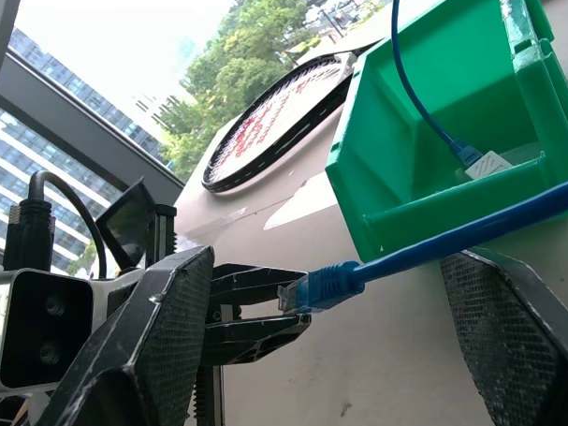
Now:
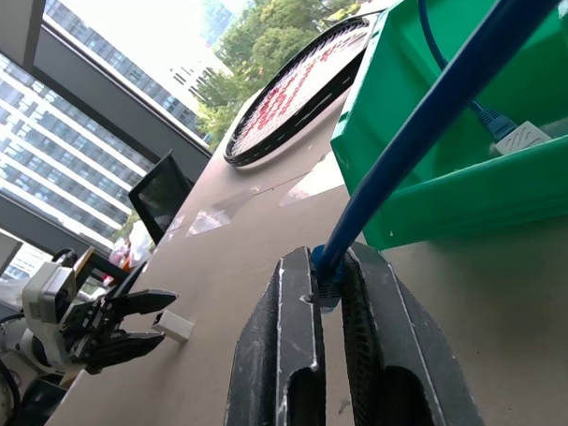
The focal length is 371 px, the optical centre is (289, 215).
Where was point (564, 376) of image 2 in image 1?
hidden
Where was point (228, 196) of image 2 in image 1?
[209, 221]
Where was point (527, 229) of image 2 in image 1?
[496, 240]
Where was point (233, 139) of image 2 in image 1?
[210, 166]
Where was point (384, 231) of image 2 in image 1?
[375, 247]
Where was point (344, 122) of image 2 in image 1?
[337, 151]
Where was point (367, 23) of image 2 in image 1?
[339, 61]
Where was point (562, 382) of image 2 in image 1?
hidden
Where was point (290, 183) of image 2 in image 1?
[273, 208]
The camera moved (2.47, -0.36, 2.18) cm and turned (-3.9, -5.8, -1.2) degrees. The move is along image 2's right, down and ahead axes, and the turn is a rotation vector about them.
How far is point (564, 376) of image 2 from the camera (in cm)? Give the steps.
Same point in image 1: hidden, so can't triangulate
Depth: about 12.7 cm
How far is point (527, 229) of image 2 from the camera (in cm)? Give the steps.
Same point in image 1: (496, 240)
Lens distortion: small
Without the rotation = (496, 240) rotated by (3.9, 5.8, 1.2) degrees = (547, 221)
Disparity in x = 547 - 527 = 20 px
Pixels from centre = 547 - 289 = 258 px
Depth = (focal length * move right - pixels from centre * move ahead) / disparity = (371 * 2.47 - 258 * 2.18) / 20 = (916.37 - 562.44) / 20 = 353.93 / 20 = 17.7 cm
